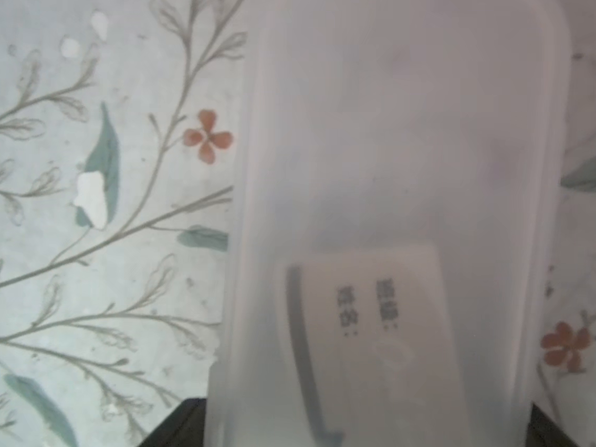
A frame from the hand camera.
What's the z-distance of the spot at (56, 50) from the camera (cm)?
12.0 cm.
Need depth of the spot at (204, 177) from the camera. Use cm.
11.0 cm.
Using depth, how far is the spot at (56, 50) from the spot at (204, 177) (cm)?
5.9 cm.
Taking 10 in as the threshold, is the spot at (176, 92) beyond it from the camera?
No.
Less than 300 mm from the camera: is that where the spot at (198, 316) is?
Yes.
